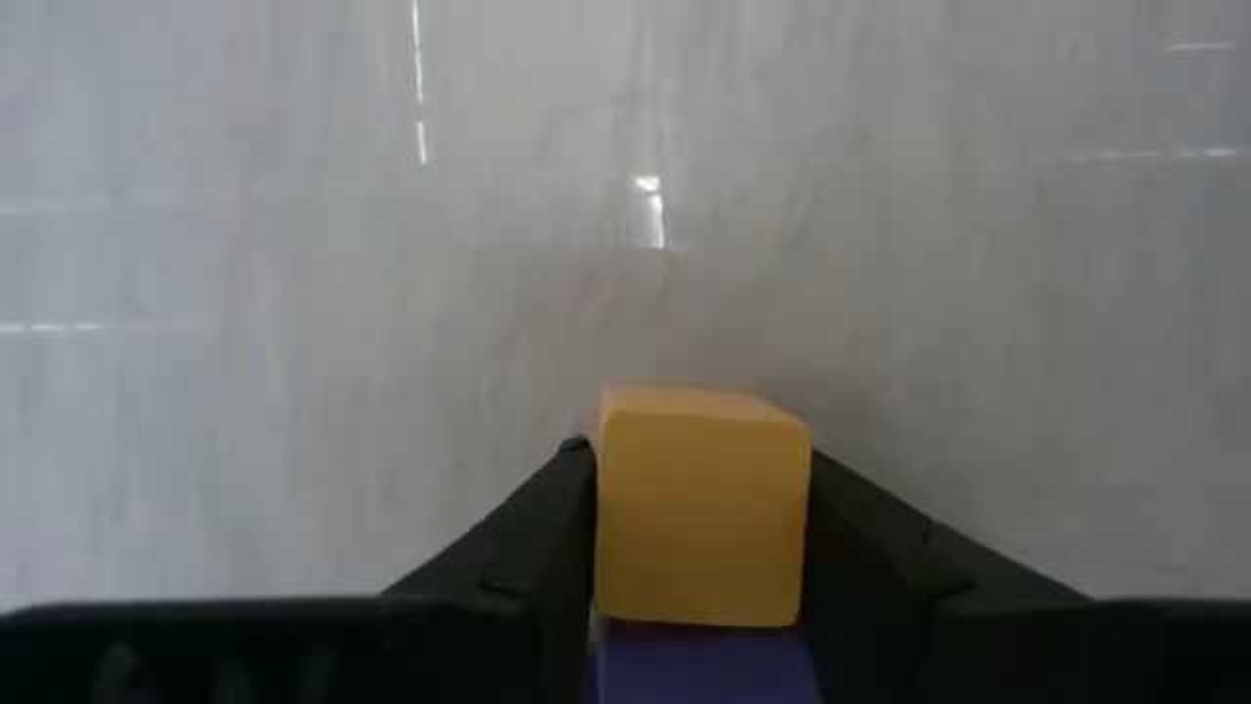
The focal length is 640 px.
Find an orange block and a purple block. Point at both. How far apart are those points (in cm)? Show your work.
Orange block: at (706, 452), depth ~ 8.5 cm
Purple block: at (667, 665), depth ~ 8.9 cm
Offset across the image ~ 3.1 cm
Depth offset = 8.9 - 8.5 = 0.4 cm
Total distance = sqrt(offset across the image**2 + depth offset**2) = sqrt(3.1**2 + 0.4**2) = 3.1 cm
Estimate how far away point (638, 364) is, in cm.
11.5
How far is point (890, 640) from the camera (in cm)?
6.7
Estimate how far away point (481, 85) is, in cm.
10.9
